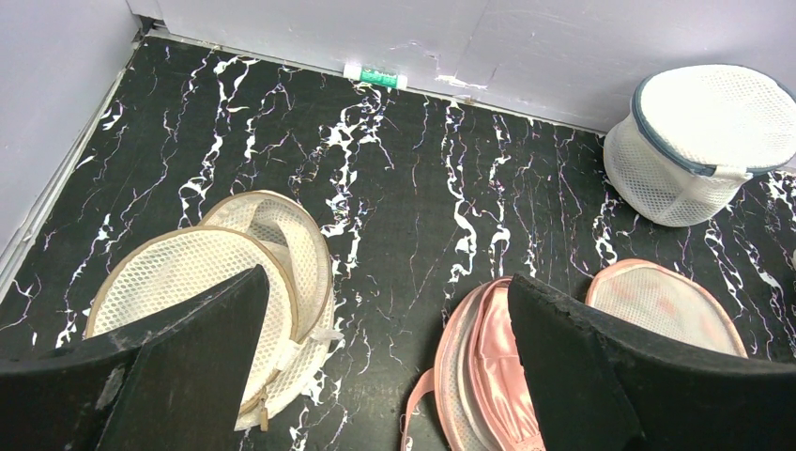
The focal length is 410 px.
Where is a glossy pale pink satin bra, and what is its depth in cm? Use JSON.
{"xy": [473, 380], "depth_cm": 32.7}
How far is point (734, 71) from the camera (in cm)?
44.1
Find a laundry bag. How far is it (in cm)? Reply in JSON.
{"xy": [706, 133], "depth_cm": 40.5}
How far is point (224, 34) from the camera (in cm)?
48.6
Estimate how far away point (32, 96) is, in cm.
36.7
